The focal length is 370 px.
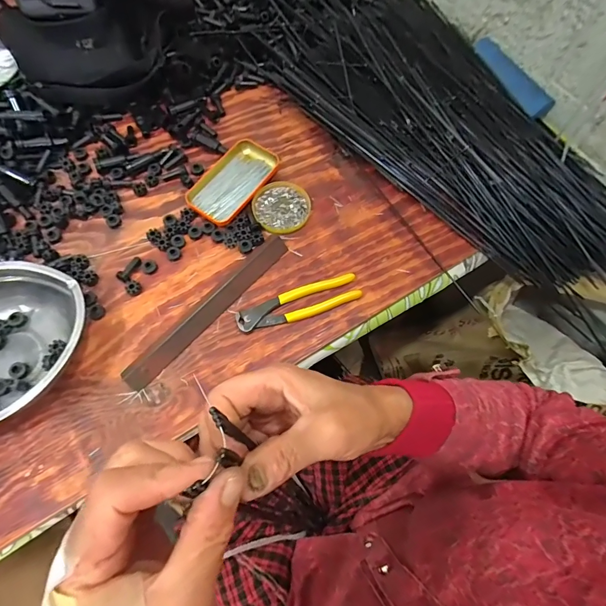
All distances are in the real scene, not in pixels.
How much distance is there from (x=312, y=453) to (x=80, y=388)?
365 millimetres

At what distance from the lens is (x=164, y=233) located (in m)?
0.524

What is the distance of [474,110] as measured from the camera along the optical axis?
577 millimetres

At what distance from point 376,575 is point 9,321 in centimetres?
50.1

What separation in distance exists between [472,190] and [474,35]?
0.339 metres

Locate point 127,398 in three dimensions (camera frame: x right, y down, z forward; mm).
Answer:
(-210, 114, 445)

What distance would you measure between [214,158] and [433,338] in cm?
79.1

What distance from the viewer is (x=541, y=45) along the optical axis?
0.594 metres

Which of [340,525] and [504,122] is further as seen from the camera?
[504,122]

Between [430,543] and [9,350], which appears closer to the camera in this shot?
[430,543]

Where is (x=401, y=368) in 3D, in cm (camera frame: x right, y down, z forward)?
(28.6, 19.1, 108.0)

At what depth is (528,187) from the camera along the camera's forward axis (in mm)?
547

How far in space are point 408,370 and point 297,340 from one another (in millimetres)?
671

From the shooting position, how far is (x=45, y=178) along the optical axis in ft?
1.805

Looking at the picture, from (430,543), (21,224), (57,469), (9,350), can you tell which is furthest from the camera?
(21,224)

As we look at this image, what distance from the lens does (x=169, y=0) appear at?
554mm

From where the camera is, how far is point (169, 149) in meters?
0.584

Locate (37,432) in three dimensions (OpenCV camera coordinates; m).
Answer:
(-0.306, 0.149, 0.429)

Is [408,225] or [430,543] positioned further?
[408,225]

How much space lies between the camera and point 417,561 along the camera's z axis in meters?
0.281

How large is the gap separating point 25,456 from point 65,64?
1.775 ft

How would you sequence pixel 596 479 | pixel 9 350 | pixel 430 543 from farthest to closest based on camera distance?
pixel 9 350 > pixel 430 543 > pixel 596 479

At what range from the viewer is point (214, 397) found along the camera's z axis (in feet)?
0.728
